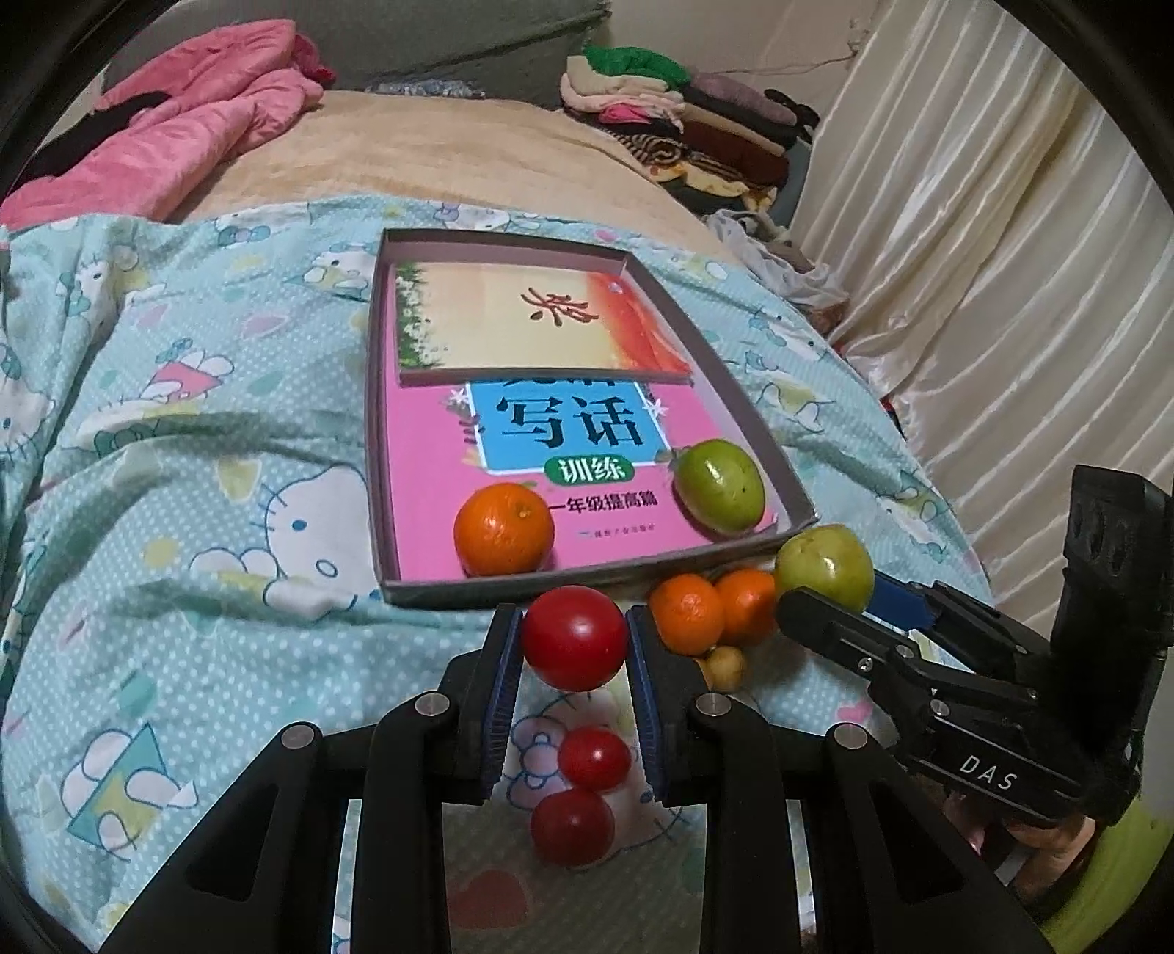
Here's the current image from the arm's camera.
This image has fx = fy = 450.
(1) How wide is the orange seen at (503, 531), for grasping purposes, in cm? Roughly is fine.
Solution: Approx. 4 centimetres.
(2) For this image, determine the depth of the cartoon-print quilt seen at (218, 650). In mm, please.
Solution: Approx. 129 millimetres.
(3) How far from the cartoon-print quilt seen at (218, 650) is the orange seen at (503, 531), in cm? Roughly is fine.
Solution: Approx. 13 centimetres.
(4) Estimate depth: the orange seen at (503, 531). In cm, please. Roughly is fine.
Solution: Approx. 17 centimetres.
